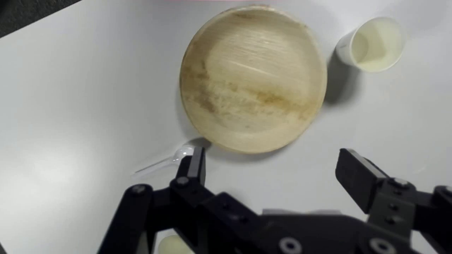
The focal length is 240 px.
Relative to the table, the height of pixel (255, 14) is 4.1 cm.
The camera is 47.4 cm above the table.
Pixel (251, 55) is 2.6 cm above the table.
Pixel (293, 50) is 2.4 cm above the table.
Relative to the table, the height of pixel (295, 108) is 2.8 cm.
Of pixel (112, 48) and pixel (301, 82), pixel (112, 48) is lower.
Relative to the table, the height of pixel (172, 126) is 0.0 cm.
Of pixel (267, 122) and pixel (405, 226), pixel (405, 226) is higher.
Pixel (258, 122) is 2.6 cm above the table.
